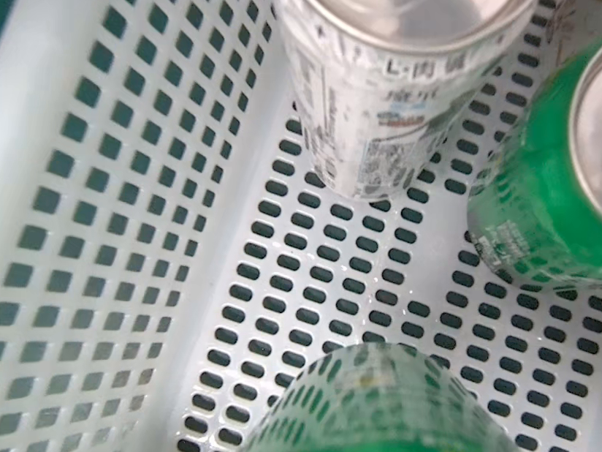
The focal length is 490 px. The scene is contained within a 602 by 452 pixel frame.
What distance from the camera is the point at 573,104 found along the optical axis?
11.5cm

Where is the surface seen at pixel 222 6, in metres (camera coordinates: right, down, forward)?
(-0.028, -0.076, 0.198)

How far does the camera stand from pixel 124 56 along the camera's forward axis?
0.160m

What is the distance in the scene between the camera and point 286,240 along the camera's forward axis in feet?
0.774

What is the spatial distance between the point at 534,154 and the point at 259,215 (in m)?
0.135

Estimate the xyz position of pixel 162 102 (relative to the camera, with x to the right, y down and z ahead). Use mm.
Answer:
(-47, -40, 184)

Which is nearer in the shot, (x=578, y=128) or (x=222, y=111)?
(x=578, y=128)

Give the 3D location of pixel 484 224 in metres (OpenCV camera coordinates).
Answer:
(0.072, 0.000, 0.184)

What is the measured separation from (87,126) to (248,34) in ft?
0.280

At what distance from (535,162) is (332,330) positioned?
127 mm

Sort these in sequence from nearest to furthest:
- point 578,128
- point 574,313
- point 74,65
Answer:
1. point 578,128
2. point 74,65
3. point 574,313

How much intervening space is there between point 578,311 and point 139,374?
0.648ft

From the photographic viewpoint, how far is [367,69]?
9.8 cm

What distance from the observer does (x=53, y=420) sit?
173 millimetres

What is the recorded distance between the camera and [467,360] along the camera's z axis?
21.7 cm

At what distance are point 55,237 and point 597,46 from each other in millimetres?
156

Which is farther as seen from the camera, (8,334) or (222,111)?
(222,111)

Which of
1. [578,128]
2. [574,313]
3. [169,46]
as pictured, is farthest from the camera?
[574,313]

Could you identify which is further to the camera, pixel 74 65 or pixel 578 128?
pixel 74 65

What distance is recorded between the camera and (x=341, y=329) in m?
0.228

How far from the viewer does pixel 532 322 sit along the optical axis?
21.9 cm

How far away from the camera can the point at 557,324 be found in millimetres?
216

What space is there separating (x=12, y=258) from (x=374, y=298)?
14.1cm
